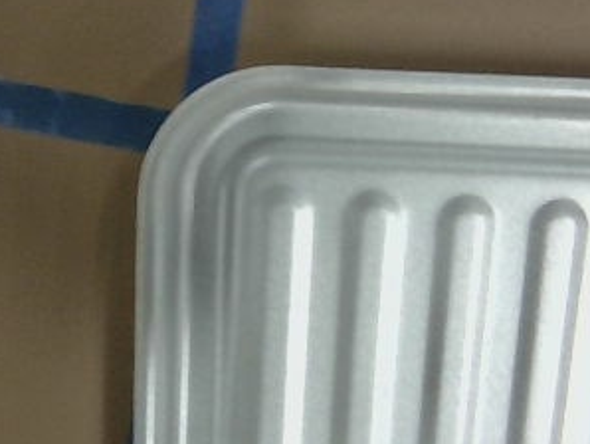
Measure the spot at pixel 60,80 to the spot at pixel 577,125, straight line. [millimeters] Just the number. 111
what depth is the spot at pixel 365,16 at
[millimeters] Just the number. 194
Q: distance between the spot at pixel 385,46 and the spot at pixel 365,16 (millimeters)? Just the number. 8
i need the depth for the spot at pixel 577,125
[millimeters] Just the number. 200
